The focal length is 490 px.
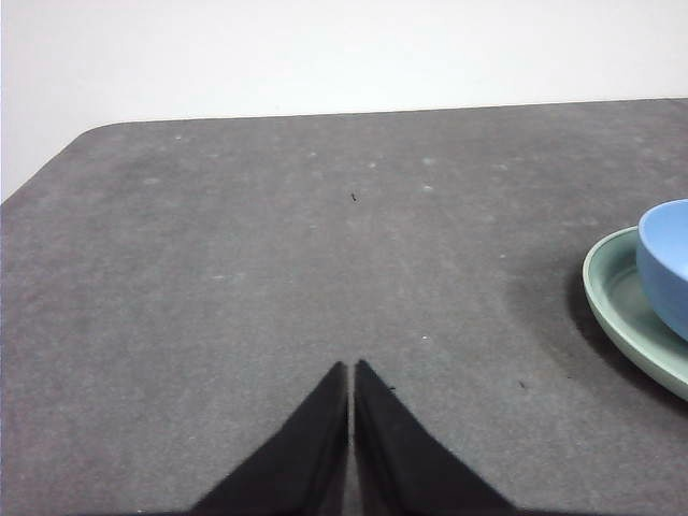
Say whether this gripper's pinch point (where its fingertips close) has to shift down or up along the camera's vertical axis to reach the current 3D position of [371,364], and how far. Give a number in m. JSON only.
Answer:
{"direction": "down", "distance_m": 0.033}

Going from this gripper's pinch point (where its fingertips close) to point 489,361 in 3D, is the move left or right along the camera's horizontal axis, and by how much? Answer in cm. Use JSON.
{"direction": "right", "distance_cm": 8.0}

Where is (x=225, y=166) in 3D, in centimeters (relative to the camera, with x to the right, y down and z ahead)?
(-14.2, -10.4, 54.6)

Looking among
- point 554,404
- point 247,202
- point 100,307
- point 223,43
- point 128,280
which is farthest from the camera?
point 223,43

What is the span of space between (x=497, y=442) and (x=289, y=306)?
0.516 feet

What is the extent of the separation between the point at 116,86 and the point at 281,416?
572 millimetres

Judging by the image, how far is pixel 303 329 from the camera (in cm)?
31.4

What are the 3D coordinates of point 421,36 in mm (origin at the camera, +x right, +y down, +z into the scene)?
(92, -293, 644)

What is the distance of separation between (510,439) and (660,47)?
674 mm

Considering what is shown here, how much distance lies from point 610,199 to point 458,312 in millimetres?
233

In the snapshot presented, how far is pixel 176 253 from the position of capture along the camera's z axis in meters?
0.39

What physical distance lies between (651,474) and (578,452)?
32 millimetres

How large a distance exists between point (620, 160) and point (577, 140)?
0.230 ft

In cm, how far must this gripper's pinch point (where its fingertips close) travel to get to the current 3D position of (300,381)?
16.3

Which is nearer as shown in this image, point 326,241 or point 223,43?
point 326,241

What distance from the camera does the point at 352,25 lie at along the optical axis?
0.63 m

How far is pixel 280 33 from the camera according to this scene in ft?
2.07

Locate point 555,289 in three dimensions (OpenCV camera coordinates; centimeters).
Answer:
(14.3, 2.2, 34.4)

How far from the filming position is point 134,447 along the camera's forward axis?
244mm

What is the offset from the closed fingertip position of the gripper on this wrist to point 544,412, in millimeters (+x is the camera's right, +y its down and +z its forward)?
(100, 51, 133)

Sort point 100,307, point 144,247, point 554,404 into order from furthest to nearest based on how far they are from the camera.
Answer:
1. point 144,247
2. point 100,307
3. point 554,404

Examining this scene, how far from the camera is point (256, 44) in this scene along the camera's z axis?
636 millimetres

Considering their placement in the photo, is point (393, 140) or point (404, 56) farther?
point (404, 56)

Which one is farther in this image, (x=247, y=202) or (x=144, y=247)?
(x=247, y=202)

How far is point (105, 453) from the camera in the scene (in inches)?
9.51

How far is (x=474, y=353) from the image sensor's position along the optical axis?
0.963ft

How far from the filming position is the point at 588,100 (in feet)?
2.33
